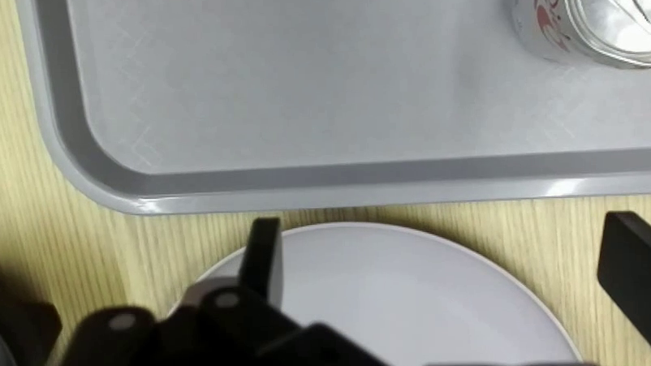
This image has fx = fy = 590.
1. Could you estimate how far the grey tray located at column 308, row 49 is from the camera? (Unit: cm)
approx. 30.8 cm
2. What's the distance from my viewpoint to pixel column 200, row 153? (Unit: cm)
approx. 33.0 cm
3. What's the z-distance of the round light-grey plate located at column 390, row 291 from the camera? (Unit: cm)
approx. 33.2 cm
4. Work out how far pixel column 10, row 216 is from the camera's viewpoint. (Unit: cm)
approx. 35.7 cm
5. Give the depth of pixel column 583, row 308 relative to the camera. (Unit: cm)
approx. 32.4 cm
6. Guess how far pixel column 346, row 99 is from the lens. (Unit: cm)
approx. 31.2 cm
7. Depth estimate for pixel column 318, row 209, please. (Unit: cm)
approx. 32.9 cm
